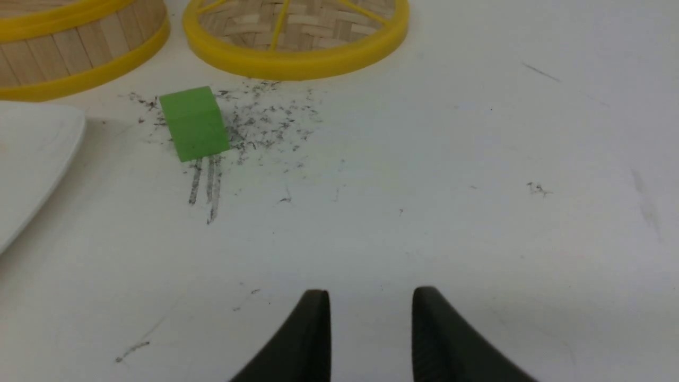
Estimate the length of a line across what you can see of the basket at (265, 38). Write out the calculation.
Physical span ~ 16.3 cm
Opposite edges: (188, 40), (402, 40)
Span in pixels = 402 - 188 = 214 px
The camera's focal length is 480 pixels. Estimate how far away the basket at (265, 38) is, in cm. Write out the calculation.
Depth = focal length * physical span / span in pixels = 480 * 16.3 / 214 = 36.6 cm
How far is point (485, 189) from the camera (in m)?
0.271
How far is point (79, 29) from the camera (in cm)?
33.5
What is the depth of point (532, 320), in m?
0.215
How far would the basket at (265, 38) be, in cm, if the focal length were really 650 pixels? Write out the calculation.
Depth = focal length * physical span / span in pixels = 650 * 16.3 / 214 = 49.5 cm
